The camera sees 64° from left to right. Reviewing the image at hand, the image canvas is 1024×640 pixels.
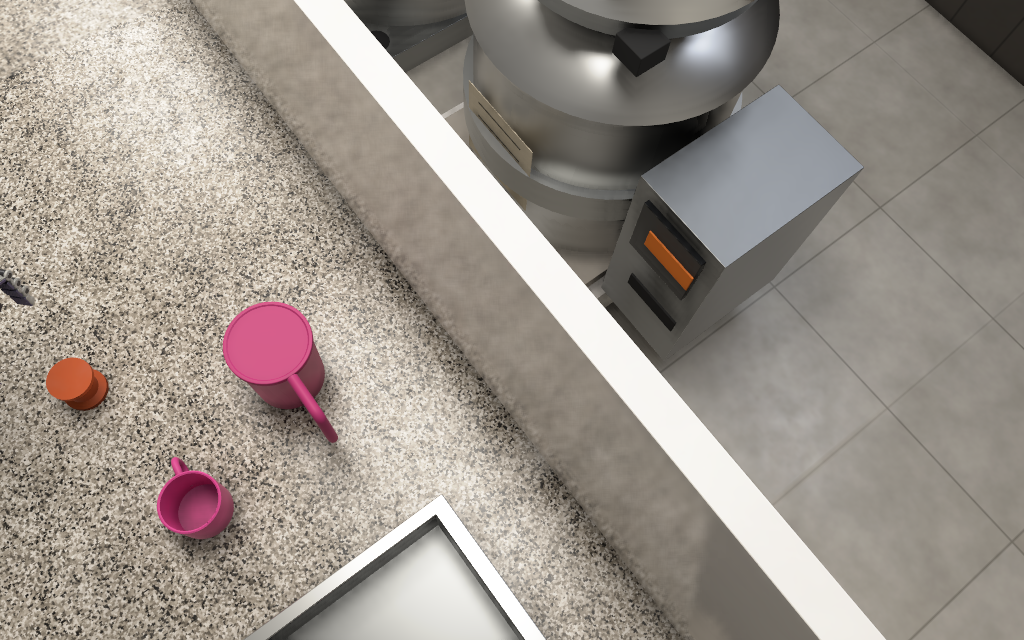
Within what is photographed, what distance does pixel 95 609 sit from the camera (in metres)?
1.194

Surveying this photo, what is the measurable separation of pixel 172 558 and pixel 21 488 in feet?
0.862

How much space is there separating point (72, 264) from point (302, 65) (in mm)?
577

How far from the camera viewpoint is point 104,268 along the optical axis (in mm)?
1394

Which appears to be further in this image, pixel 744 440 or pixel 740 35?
pixel 744 440

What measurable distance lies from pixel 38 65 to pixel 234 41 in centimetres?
39.5

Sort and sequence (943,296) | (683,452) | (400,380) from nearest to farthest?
(683,452) → (400,380) → (943,296)

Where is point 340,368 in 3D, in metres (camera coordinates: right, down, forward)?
(-0.281, 0.080, 1.347)

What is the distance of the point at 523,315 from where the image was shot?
94.7cm

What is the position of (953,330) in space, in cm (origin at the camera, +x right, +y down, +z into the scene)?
(126.9, 3.0, 236.0)

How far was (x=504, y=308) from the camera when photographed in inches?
39.26

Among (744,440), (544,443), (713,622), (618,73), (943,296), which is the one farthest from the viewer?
(943,296)

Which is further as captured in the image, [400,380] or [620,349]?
[400,380]

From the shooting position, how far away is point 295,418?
1312mm

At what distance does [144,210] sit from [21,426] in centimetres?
40.9

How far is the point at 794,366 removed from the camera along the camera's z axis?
7.533 feet

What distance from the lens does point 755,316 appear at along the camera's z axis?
7.703ft

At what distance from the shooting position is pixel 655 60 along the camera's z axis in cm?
146.3

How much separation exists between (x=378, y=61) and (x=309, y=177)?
21.76 inches

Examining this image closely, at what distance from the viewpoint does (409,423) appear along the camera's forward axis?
4.323 feet

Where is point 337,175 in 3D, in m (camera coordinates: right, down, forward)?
(-0.296, -0.245, 1.393)

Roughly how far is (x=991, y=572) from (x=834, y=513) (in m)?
0.415

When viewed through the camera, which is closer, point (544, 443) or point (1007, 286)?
point (544, 443)
